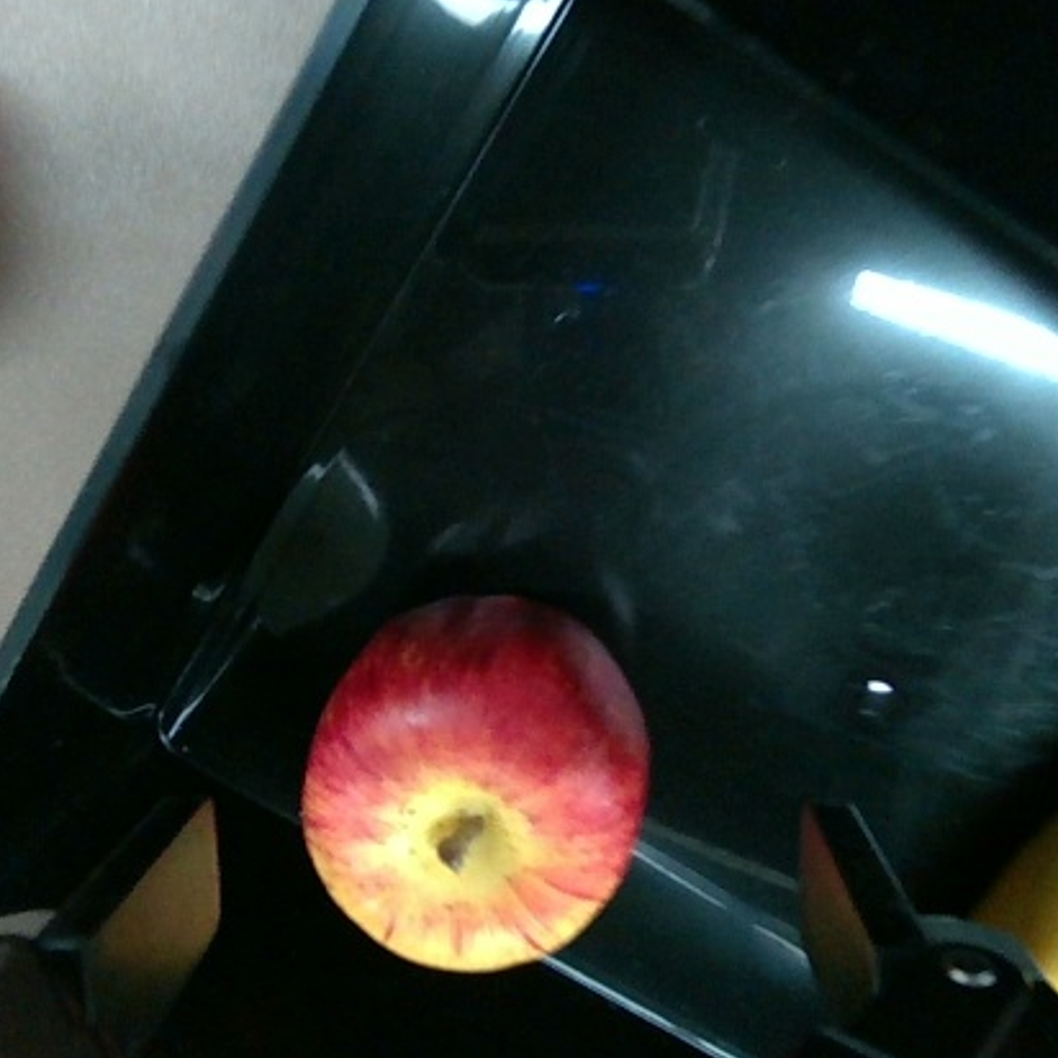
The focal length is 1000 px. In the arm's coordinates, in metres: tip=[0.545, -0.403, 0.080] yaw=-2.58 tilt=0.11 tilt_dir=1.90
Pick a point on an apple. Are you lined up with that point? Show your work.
Apple: pixel (476, 781)
Spot straight below the gripper: (517, 796)
Error right in the image ≈ -0.008 m
Error up in the image ≈ 0.003 m
Image right, in the arm's axes = (cos(yaw), sin(yaw)) = (cos(-2.58), sin(-2.58)) = (-0.846, -0.533)
Image up, in the arm's axes = (-sin(yaw), cos(yaw)) = (0.533, -0.846)
Move = error right × image right + error up × image up = -0.008 × (-0.846, -0.533) + 0.003 × (0.533, -0.846) = (0.008, 0.002) m
New position = tip + move = (0.545, -0.403) + (0.008, 0.002) = (0.553, -0.401) m
Distance to move = √(0.008² + 0.002²) = 0.008 m
Lined up (within 0.02 m)? 0.008 < 0.02, so yes
